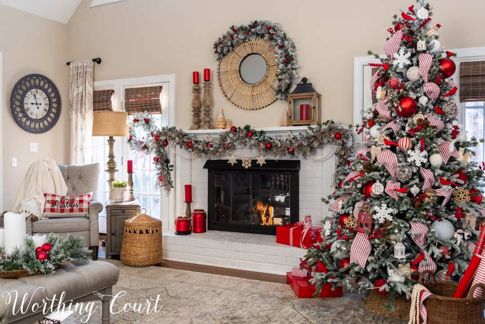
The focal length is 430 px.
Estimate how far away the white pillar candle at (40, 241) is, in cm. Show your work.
Opposite edges: (33, 241), (46, 241)
True span ≈ 8.1 cm
Apparent span = 46 - 33 = 13 px
Distance from the camera = focal length × true span / apparent span = 430 × 8.1 / 13 = 267.9 cm
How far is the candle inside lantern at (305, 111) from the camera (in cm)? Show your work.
Opposite edges: (304, 104), (304, 120)
True span ≈ 16.7 cm
Apparent span = 120 - 104 = 16 px
Distance from the camera = focal length × true span / apparent span = 430 × 16.7 / 16 = 448.8 cm
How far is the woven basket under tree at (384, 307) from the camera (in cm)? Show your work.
Opposite edges: (363, 300), (409, 310)
True span ≈ 32.5 cm
Apparent span = √((409 - 363)² + (310 - 300)²) = 47 px
Distance from the camera = focal length × true span / apparent span = 430 × 32.5 / 47 = 297.3 cm
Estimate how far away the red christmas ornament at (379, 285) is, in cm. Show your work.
Opposite edges: (380, 278), (380, 294)
True span ≈ 11.3 cm
Apparent span = 294 - 278 = 16 px
Distance from the camera = focal length × true span / apparent span = 430 × 11.3 / 16 = 303.7 cm
